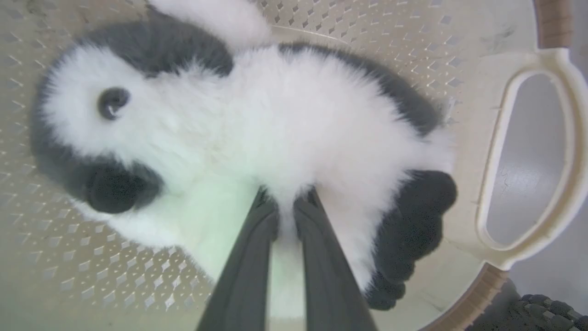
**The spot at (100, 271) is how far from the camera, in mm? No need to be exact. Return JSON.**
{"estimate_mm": 156}

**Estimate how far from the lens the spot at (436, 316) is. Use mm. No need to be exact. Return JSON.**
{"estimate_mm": 131}

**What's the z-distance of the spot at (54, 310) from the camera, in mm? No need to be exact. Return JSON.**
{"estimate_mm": 125}

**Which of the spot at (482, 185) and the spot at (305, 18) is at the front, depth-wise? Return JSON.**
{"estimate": "spot at (482, 185)"}

